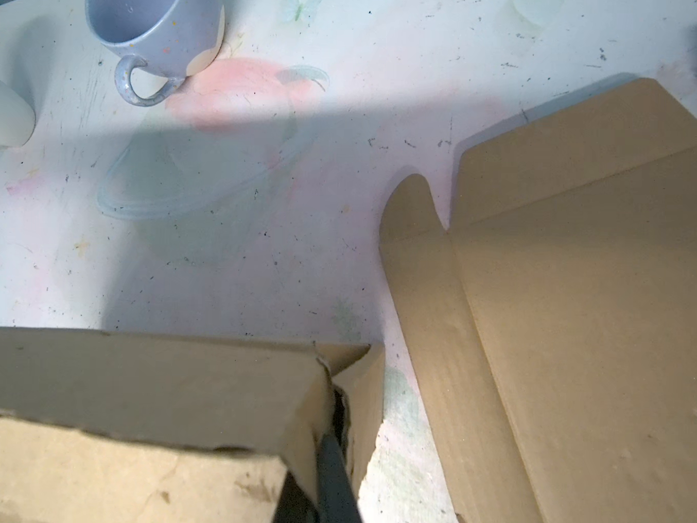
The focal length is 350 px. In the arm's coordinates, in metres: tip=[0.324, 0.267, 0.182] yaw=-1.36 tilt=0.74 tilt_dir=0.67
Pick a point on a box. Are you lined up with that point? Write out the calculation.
Box: pixel (597, 305)
Going straight down, the gripper lands at: (398, 373)
Error right in the image ≈ 0.123 m
Error up in the image ≈ 0.043 m
Image right, in the arm's axes = (cos(yaw), sin(yaw)) = (cos(-1.36), sin(-1.36)) = (0.209, -0.978)
Image up, in the arm's axes = (-sin(yaw), cos(yaw)) = (0.978, 0.209)
Move = error right × image right + error up × image up = 0.123 × (0.209, -0.978) + 0.043 × (0.978, 0.209) = (0.068, -0.111) m
New position = tip + move = (0.324, 0.267) + (0.068, -0.111) = (0.392, 0.156) m
Distance to move = √(0.068² + (-0.111)²) = 0.130 m
Lined up (within 0.02 m)? 0.130 ≥ 0.02, so no
